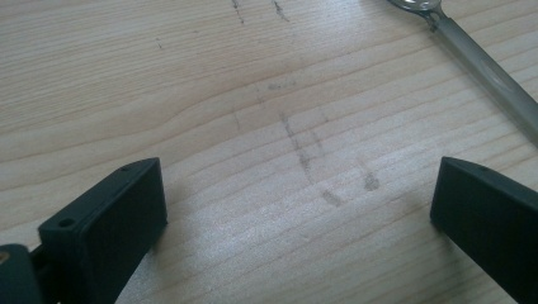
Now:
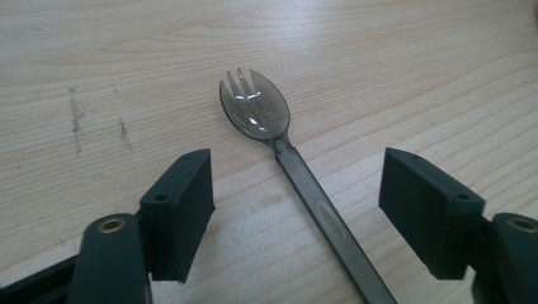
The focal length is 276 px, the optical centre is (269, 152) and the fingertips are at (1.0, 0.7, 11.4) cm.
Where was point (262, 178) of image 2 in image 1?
[417, 48]
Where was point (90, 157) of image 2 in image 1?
[254, 26]
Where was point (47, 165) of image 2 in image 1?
[218, 31]
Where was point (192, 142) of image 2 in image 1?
[343, 18]
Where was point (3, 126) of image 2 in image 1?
[175, 2]
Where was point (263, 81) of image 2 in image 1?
out of view
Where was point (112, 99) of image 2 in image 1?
out of view
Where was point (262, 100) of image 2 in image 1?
out of view
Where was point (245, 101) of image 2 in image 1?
out of view
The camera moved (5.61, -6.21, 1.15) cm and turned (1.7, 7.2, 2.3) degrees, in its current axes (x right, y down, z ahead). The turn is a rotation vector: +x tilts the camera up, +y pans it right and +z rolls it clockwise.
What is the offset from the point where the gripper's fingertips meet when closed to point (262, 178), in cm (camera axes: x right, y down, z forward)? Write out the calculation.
In image 1: (417, 48)
Lens distortion: small
With the camera's turn undone = (417, 48) rotated by (-1.7, -7.2, -2.3) degrees = (370, 58)
Parallax in y = 58 - 178 = -120 px
Pixels from centre = 58 - 152 = -94 px
Depth = (focal length * move down - pixels from centre * move ahead) / parallax = (276 * (-6.21) - (-94) * 1.15) / (-120) = (-1713.96 - (-108.1)) / (-120) = -1605.86 / (-120) = 13.4 cm
Right of the camera = (x - centre x) * depth / focal length = (262 - 269) * 13.4 / 276 = -0.3 cm
Down from the camera = (y - centre y) * depth / focal length = (178 - 152) * 13.4 / 276 = 1.3 cm
From the fingertips = (right, down, depth) - fingertips = (-0.3, 1.3, 13.4) - (1.0, 0.7, 11.4) = (-1.3, 0.6, 2.0) cm
Between the fingers? no
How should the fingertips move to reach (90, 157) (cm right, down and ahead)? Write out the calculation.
In image 1: (254, 26)
Lens distortion: small
With the camera's turn undone = (254, 26) rotated by (-1.7, -7.2, -2.3) degrees = (214, 35)
Parallax in x = 214 - 90 = 124 px
Pixels from centre = 214 - 269 = -55 px
Depth = (focal length * move right - pixels from centre * move ahead) / parallax = (276 * 5.61 - (-55) * 1.15) / 124 = (1548.36 - (-63.25)) / 124 = 1611.61 / 124 = 13.0 cm
Right of the camera = (x - centre x) * depth / focal length = (90 - 269) * 13.0 / 276 = -8.4 cm
Down from the camera = (y - centre y) * depth / focal length = (157 - 152) * 13.0 / 276 = 0.2 cm
From the fingertips = (right, down, depth) - fingertips = (-8.4, 0.2, 13.0) - (1.0, 0.7, 11.4) = (-9.4, -0.5, 1.6) cm
Between the fingers? no
